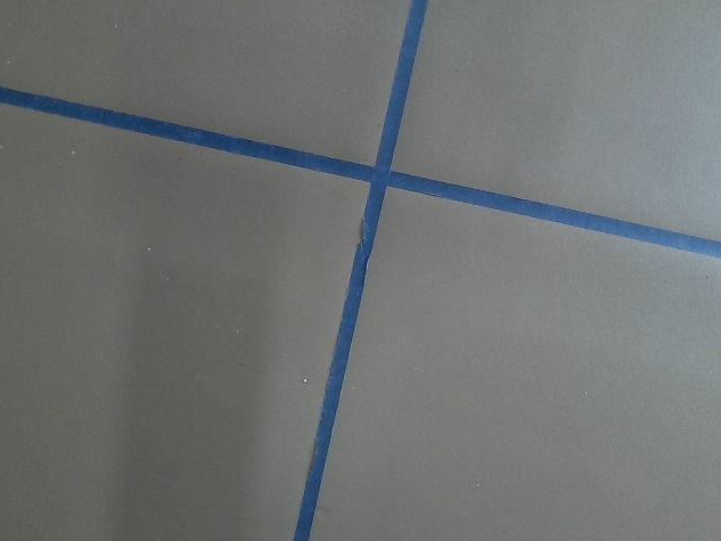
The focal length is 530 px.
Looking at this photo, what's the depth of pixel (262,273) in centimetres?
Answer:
33.9
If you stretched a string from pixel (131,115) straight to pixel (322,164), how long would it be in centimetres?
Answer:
12.2
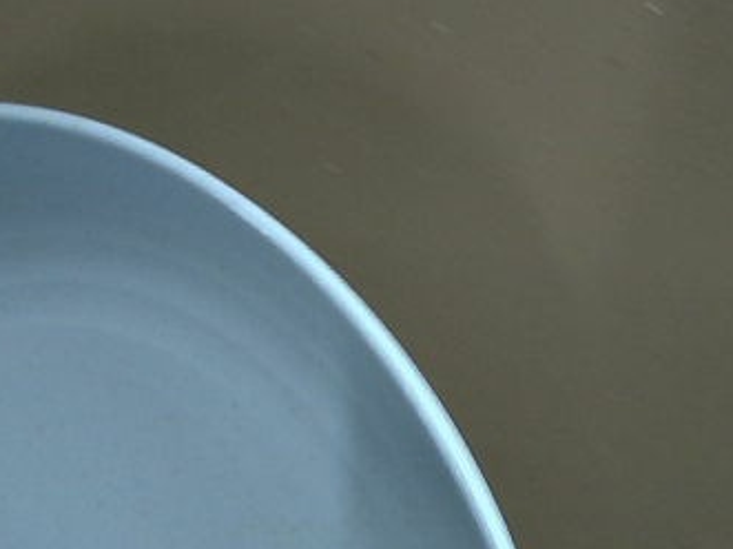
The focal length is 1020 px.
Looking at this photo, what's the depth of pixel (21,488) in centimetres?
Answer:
21.7
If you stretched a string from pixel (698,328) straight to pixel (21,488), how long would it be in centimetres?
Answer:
14.1
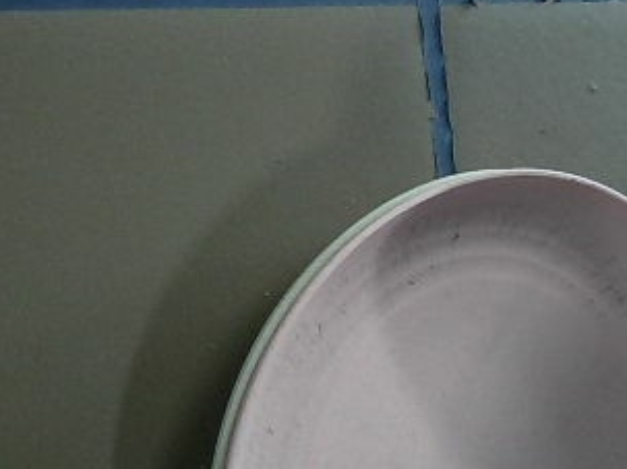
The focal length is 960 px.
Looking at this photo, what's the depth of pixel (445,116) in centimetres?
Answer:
36.5
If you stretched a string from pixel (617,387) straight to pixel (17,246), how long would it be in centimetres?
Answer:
23.6
